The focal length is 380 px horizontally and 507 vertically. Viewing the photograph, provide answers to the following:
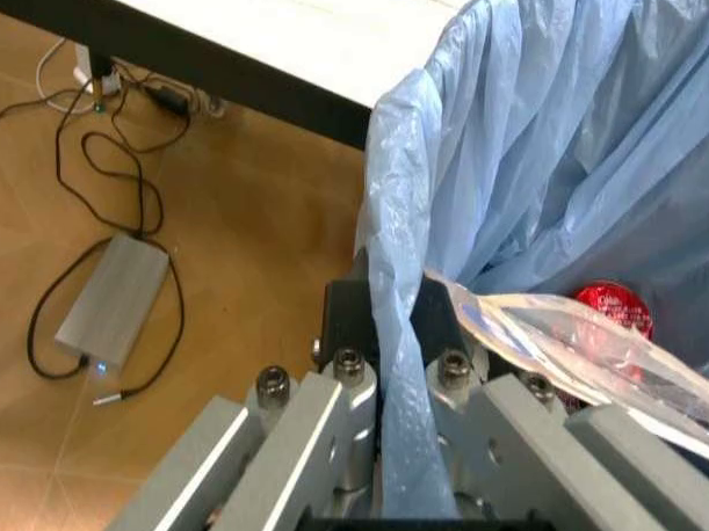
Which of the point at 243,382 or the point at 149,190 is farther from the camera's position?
the point at 149,190

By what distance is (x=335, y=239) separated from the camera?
127.6 cm

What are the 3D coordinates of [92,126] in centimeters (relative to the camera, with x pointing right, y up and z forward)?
(-76.2, 30.2, 107.6)

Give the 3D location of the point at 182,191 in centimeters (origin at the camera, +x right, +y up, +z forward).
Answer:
(-51.0, 16.4, 110.9)

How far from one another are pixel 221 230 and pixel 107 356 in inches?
15.86

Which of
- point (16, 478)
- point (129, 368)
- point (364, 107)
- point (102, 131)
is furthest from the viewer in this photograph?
point (102, 131)

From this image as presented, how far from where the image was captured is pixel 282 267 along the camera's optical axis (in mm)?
1136

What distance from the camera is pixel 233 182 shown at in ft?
3.94

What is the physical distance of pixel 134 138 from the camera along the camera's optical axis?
3.669 ft

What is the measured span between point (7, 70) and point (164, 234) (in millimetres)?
572

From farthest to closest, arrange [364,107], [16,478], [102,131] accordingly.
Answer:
[102,131] → [16,478] → [364,107]

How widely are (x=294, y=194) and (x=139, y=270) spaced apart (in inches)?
20.83

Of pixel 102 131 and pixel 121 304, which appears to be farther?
pixel 102 131

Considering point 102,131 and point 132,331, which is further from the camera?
point 102,131

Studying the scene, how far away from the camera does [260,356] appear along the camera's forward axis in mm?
983

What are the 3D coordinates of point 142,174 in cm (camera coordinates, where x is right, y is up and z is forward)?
(-61.5, 19.8, 107.7)

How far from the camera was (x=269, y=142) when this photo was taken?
1.35 meters

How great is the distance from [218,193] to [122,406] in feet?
1.77

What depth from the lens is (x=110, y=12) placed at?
0.821ft

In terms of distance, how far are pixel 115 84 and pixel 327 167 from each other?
0.70m

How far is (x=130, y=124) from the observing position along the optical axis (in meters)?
1.13

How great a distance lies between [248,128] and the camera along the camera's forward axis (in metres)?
1.34

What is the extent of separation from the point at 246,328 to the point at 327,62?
823mm
